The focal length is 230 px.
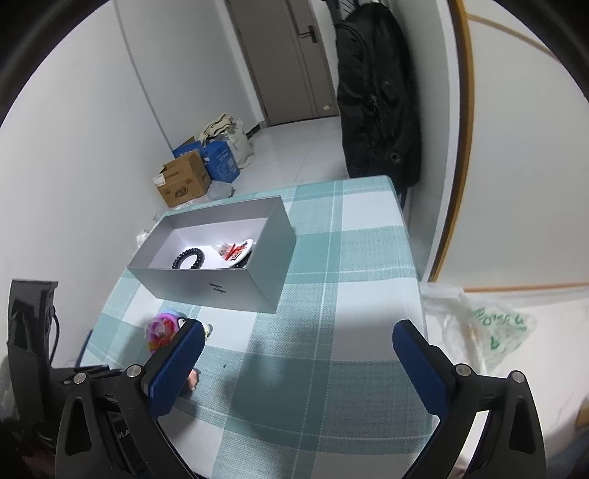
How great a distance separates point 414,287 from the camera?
18.0 cm

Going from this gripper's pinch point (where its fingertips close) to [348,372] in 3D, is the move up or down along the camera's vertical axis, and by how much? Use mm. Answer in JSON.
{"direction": "down", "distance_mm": 49}

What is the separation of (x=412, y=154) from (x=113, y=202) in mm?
1253

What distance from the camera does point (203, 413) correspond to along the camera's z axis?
14.3cm

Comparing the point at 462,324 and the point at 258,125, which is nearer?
the point at 462,324

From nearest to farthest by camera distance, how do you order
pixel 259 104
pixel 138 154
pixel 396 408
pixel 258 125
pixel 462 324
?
1. pixel 396 408
2. pixel 462 324
3. pixel 138 154
4. pixel 259 104
5. pixel 258 125

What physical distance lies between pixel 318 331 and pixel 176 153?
4.857 feet

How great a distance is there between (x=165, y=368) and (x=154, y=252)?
0.800 feet

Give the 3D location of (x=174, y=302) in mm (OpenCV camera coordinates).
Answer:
(-153, 57, 242)

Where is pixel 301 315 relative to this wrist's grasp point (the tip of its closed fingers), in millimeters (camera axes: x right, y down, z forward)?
(-1, 16, 64)

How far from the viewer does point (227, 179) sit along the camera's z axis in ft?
4.527

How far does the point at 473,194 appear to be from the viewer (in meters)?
0.271

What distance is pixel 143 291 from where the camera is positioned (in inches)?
10.64

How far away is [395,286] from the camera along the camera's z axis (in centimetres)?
18.7

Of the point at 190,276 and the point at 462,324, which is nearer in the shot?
the point at 190,276

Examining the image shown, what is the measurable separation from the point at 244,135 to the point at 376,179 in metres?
1.527

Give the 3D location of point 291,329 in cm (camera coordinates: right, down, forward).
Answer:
(-0.8, 6.3, 18.6)

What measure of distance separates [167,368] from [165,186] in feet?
4.143

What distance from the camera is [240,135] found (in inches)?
57.07

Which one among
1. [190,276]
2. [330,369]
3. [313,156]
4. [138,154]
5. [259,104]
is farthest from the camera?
[259,104]

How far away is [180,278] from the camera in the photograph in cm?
19.1

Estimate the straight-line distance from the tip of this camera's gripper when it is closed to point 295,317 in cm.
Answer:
6.7

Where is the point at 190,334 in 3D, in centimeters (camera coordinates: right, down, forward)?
(-4.8, 3.5, 8.7)

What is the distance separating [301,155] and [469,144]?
139.9cm

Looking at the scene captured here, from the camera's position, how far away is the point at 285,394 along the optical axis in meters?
0.147

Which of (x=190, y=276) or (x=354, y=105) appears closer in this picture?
(x=190, y=276)

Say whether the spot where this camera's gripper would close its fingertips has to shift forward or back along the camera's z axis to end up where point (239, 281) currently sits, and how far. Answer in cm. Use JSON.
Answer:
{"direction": "forward", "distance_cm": 4.3}
